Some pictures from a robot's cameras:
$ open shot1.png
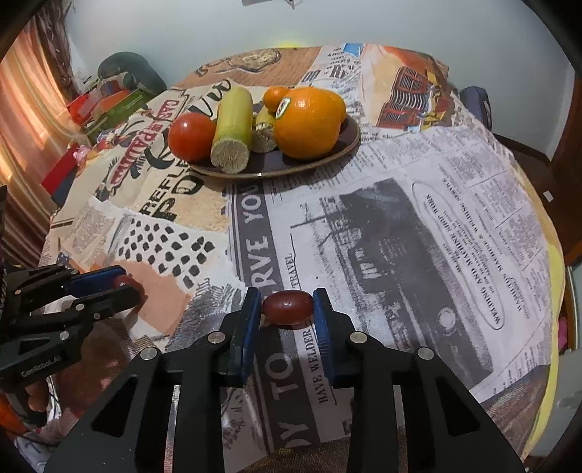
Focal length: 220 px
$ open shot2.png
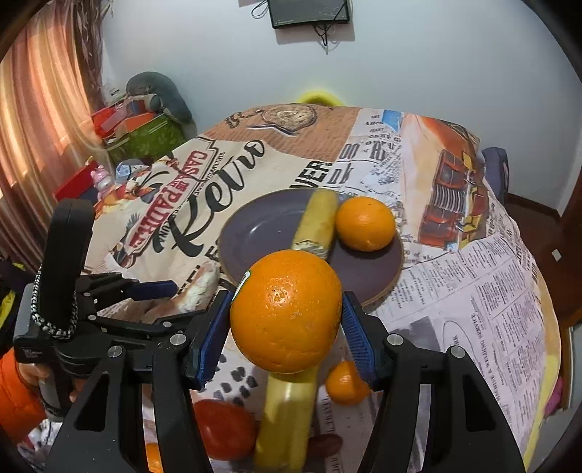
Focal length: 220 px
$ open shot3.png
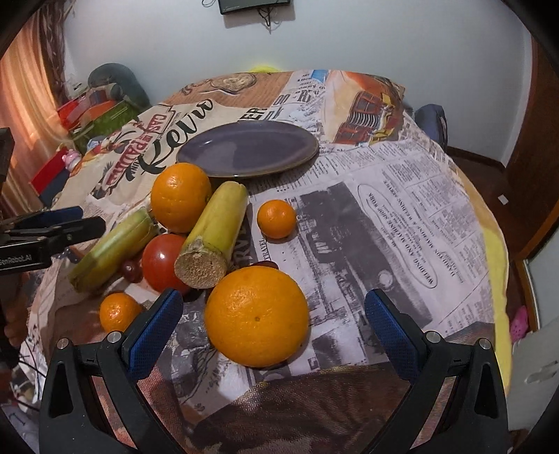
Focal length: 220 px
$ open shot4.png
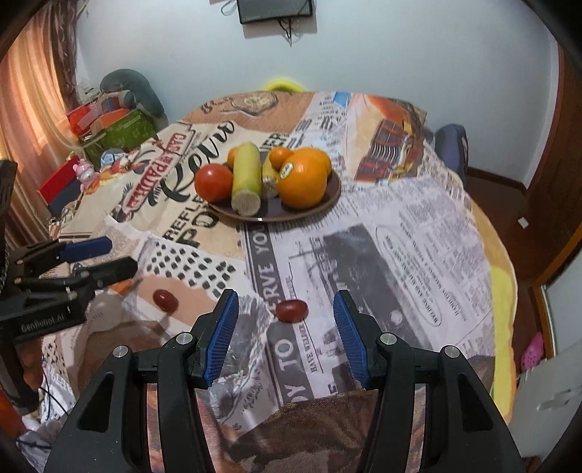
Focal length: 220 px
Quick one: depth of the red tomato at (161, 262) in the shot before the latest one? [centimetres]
Close to 13.5 centimetres.

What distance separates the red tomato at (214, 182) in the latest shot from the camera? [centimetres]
It's roughly 24.9 centimetres from the lens.

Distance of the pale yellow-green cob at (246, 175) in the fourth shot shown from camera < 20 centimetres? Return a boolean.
false

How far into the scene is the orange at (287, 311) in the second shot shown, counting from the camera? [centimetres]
It's roughly 9.4 centimetres from the lens.

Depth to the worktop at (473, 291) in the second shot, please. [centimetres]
16.3 centimetres, roughly.

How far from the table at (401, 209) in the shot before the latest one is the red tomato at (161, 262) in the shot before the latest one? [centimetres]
Just about 22.3 centimetres.

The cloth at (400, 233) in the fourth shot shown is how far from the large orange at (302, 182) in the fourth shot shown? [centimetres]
Around 12.9 centimetres.

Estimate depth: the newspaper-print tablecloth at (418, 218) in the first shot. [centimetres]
That's 14.6 centimetres.

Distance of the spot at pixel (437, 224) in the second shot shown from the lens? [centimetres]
Around 23.1 centimetres.

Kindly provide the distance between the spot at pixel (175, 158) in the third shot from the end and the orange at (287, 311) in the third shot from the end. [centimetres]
My estimate is 42.1 centimetres.

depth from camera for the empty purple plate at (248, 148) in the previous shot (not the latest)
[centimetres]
Approximately 28.5 centimetres.

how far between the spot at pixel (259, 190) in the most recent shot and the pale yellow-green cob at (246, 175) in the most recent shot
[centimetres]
Somewhere around 2.7 centimetres.

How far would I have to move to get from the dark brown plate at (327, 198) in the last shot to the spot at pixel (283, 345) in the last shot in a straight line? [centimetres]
About 18.2 centimetres apart.

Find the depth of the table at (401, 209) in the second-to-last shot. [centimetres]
Depth: 19.5 centimetres.

